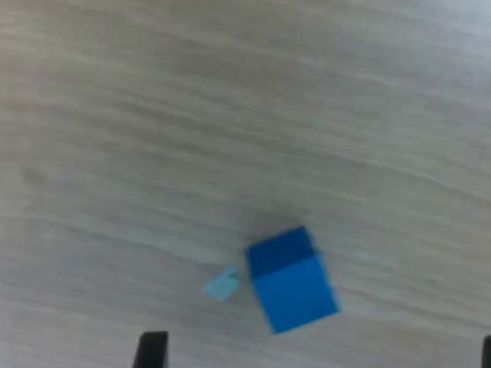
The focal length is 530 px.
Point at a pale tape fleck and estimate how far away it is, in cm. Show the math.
Location: (220, 284)
Opposite edges: (211, 297), (236, 271)
Size in the image = sqrt((236 - 211)**2 + (297 - 271)**2) = 36 px
Real size ~ 1.5 cm
Distance = focal length * real size / size in the image = 530 * 1.5 / 36 = 22.1 cm
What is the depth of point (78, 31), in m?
0.189
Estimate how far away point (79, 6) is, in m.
0.187
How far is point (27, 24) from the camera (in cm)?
18.9
